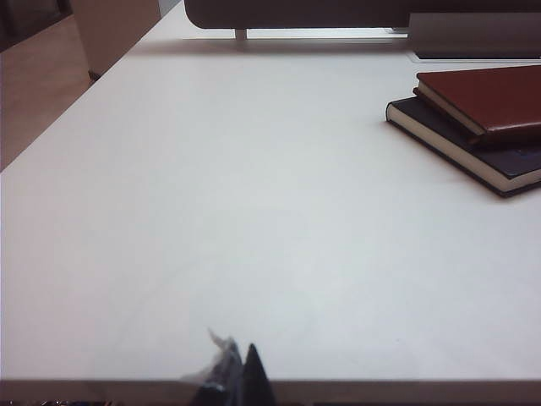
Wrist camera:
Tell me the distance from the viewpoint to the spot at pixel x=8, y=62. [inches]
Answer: Around 117.4 in.
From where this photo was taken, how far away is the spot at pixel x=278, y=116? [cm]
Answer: Around 48.4 cm.
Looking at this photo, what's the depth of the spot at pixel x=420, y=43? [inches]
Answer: Around 28.4 in.
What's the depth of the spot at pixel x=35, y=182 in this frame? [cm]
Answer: Around 37.5 cm.
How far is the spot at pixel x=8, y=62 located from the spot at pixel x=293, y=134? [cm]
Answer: Around 345.6 cm.
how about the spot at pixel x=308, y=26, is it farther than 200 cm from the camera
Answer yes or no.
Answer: No.
